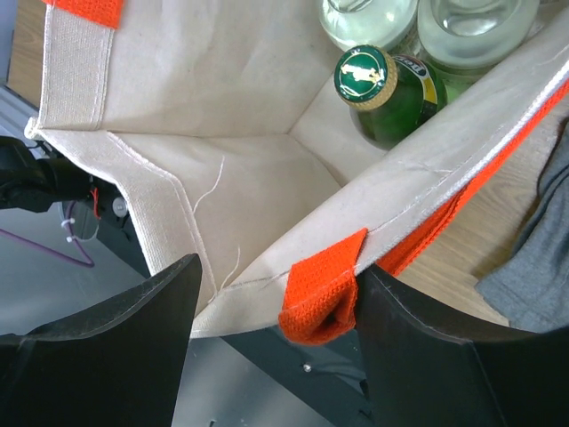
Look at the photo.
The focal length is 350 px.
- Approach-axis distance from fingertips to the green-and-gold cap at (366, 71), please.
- around 7.0 centimetres
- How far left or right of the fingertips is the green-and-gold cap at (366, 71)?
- 4.3 centimetres right
